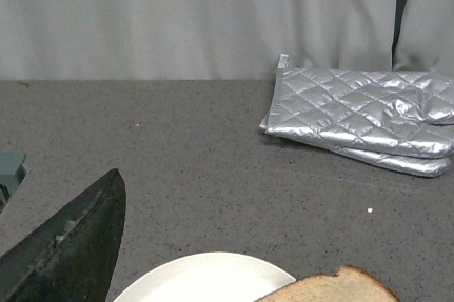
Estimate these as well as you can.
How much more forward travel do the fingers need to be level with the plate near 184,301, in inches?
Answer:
5.5 in
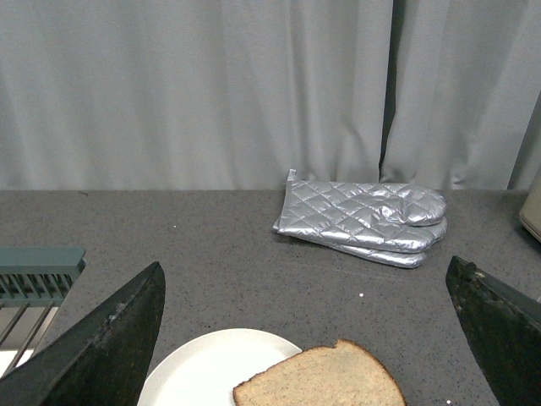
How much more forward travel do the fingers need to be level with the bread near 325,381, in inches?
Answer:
4.3 in
